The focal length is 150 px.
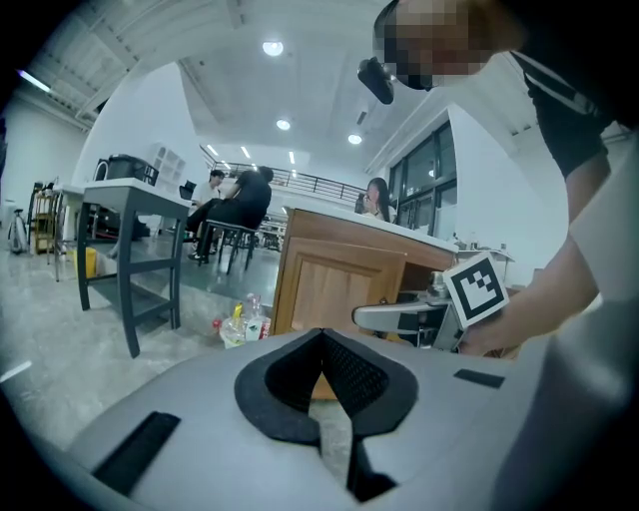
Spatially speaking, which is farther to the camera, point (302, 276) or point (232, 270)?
point (232, 270)

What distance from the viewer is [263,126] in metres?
4.878

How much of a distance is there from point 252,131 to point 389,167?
602.8 cm

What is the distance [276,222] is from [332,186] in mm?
2999

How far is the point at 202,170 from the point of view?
11.222 ft

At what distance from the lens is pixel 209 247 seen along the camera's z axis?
1.253m

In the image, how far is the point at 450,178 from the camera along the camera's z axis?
2.516 m

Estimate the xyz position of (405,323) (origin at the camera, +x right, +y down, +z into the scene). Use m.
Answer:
(0.102, 0.086, 0.154)

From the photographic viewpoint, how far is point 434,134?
9.859 ft

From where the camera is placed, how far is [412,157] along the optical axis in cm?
423.6

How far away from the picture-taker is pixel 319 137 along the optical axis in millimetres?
5303

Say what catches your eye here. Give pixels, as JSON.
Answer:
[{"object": "door", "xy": [339, 290]}]

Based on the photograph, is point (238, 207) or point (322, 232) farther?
point (238, 207)

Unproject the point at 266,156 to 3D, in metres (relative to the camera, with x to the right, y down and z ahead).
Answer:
(-2.439, -4.308, 5.928)

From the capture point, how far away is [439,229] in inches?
113.59

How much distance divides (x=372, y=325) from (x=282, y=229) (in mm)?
6589

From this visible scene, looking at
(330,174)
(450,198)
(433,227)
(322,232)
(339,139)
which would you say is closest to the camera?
(322,232)

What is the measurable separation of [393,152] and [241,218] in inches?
235.84
